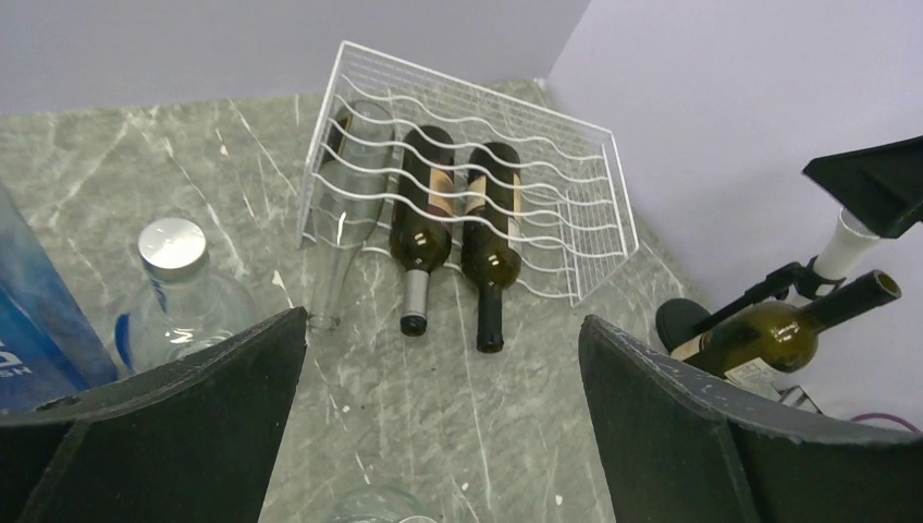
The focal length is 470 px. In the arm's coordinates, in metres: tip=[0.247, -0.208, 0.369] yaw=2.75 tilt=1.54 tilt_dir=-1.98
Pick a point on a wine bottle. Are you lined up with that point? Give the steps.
Wine bottle: pixel (758, 345)
Where the gripper would land if lowered straight down: (307, 510)
Gap right in the picture ≈ 0.387 m
Gap up in the picture ≈ 0.143 m
Picture right, in the arm's axes = (cos(yaw), sin(yaw)) = (cos(2.75), sin(2.75)) = (-0.924, 0.382)
Picture up, in the arm's axes = (-sin(yaw), cos(yaw)) = (-0.382, -0.924)
Move = gap right · picture right + gap up · picture up = 0.387 · (-0.924, 0.382) + 0.143 · (-0.382, -0.924) = (-0.412, 0.016) m
Goal = tip + move = (0.247, -0.208) + (-0.412, 0.016) = (-0.165, -0.192) m
Length of the move = √((-0.412)² + 0.016²) = 0.412 m
Lined up (within 0.02 m)? 0.412 ≥ 0.02, so no
